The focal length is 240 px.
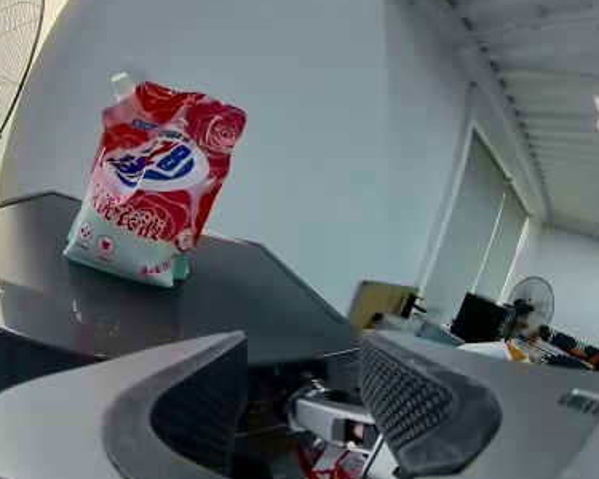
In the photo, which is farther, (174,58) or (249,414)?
(174,58)

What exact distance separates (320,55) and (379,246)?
1.072 metres

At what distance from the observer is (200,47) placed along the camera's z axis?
2.269ft

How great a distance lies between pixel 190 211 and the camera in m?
0.289

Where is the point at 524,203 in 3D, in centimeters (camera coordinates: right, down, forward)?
(373.1, -52.7, 308.5)

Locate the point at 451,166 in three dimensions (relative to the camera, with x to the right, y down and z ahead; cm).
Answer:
(114.0, -53.2, 157.6)

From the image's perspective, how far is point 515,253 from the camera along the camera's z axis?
3.518 meters

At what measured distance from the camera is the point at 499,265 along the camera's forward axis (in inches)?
124.33

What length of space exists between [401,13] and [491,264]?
3.355 m

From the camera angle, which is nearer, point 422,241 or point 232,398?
point 232,398

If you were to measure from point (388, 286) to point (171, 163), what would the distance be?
4.910 ft

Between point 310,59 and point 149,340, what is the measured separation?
1.133 meters

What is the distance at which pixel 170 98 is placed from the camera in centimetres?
27.9

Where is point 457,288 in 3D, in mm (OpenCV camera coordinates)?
(1823, 591, 2486)

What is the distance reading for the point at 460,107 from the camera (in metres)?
1.481

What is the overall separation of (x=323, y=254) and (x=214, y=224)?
556 millimetres

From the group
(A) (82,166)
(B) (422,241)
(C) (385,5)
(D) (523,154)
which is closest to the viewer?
(A) (82,166)

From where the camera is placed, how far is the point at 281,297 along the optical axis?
15.45 inches

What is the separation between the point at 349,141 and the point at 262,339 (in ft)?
3.474

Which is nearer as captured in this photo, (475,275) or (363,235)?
(363,235)

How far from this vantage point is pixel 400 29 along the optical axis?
1.036 meters

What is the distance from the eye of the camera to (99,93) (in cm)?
59.6

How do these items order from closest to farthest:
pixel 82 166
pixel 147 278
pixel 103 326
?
pixel 103 326 → pixel 147 278 → pixel 82 166
